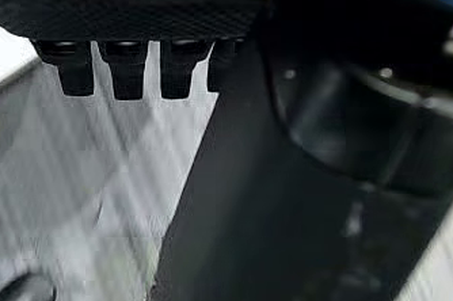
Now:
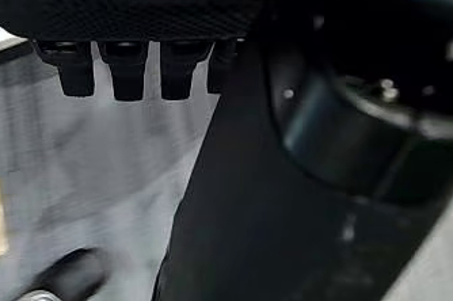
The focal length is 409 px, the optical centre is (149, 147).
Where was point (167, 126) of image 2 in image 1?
[97, 136]
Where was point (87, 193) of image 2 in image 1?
[24, 219]
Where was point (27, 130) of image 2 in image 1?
out of view
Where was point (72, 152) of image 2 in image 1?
[1, 179]
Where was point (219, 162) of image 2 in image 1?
on the gripper
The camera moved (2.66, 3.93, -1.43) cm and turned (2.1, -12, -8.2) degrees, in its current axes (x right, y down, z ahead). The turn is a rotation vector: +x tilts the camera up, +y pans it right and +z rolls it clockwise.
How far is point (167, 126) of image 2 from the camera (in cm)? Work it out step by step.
Match in image 1: (97, 136)
Lens distortion: small
Corrected for the turn = (97, 136) rotated by (-2.1, 12, 8.2) degrees = (184, 150)
Disparity in y = 150 − 126 = 24 px
Pixels from centre = 150 − 147 = 3 px
Depth = (focal length × move down − pixels from centre × move ahead) / disparity = (409 × 3.93 − 3 × (-1.43)) / 24 = (1607.37 − (-4.29)) / 24 = 1611.66 / 24 = 67.2 cm
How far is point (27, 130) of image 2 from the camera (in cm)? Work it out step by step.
Match in image 1: out of view, so can't triangulate
Depth by eye ≈ 65.2 cm
